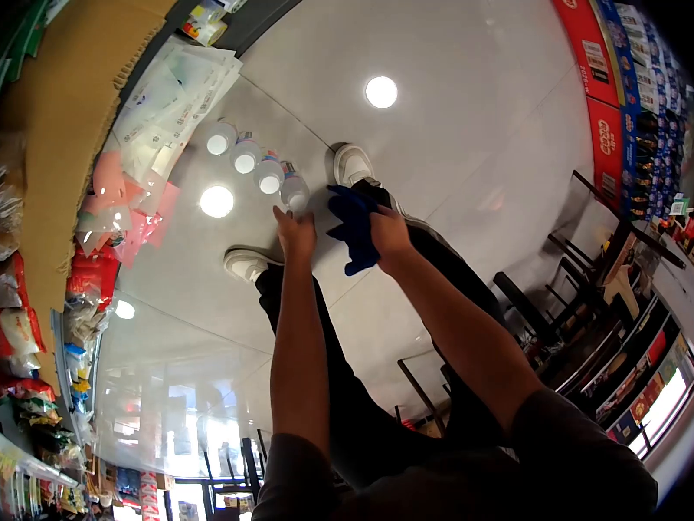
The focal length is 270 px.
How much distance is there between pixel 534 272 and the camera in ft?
6.896

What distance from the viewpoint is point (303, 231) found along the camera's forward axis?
18.77 inches

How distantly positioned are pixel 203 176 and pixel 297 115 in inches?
11.57

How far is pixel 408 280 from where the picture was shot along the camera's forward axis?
385mm

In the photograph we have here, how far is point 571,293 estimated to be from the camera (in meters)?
1.828

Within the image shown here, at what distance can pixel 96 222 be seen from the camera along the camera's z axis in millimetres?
349

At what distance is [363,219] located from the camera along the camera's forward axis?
45.3cm

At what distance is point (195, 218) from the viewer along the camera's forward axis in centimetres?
66.9

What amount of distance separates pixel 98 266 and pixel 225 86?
480 millimetres

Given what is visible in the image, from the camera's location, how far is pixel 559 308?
2.121 m

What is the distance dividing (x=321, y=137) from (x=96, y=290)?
0.697 metres

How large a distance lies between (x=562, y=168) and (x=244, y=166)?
1.468 metres

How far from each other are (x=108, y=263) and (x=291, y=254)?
0.449 metres

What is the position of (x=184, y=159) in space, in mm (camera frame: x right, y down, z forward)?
(-403, -260, 546)

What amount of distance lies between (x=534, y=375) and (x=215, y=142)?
0.593m

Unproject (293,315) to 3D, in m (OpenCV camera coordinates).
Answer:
(-0.082, 0.085, 0.396)

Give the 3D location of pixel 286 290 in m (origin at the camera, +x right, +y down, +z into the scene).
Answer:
(-0.098, 0.049, 0.428)

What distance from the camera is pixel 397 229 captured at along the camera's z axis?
1.310 ft
